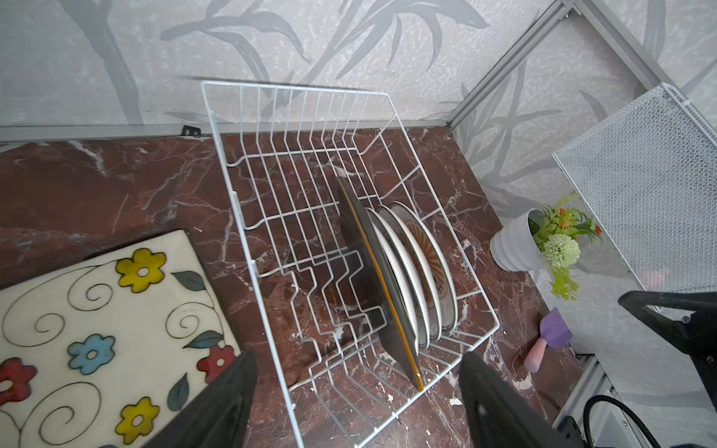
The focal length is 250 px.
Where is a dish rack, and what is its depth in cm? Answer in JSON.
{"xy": [302, 142], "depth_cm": 51.9}
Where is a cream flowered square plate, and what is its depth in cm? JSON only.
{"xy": [118, 339], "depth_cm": 27.7}
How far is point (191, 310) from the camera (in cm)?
31.3
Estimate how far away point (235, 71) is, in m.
0.405
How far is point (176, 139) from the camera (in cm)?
40.7
